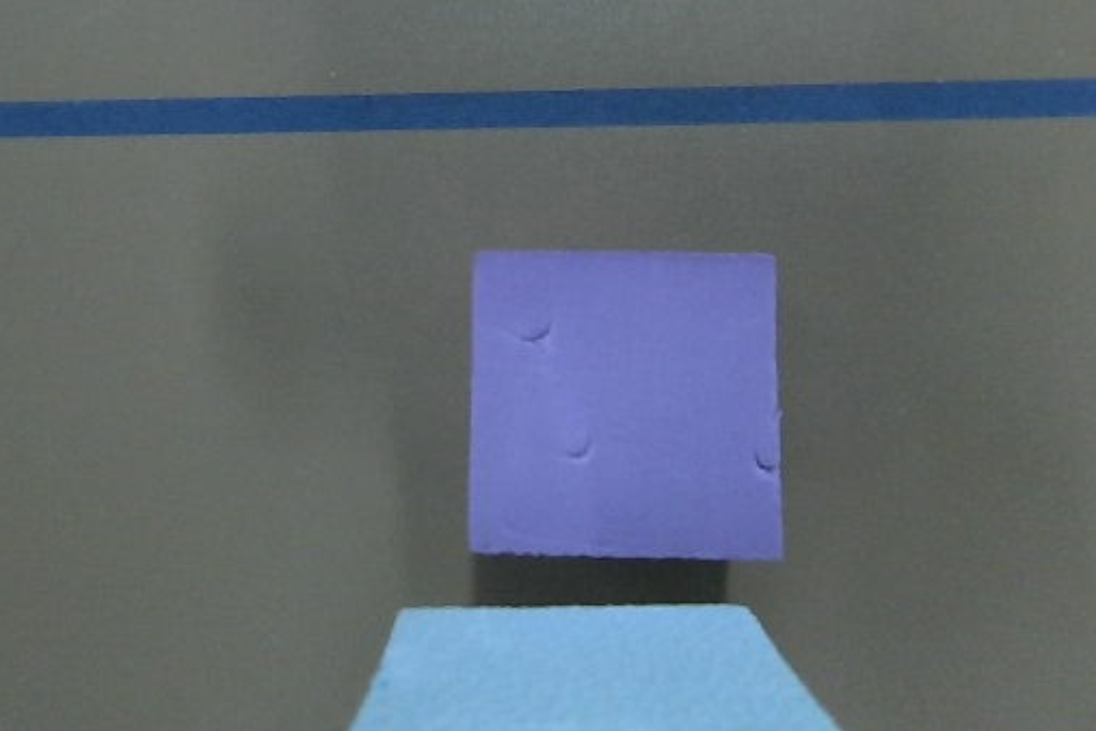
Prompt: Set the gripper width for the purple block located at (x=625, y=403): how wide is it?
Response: 61 mm

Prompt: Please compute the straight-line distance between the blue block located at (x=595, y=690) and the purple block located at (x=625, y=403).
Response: 71 mm

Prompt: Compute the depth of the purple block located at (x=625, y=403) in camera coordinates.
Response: 198 mm

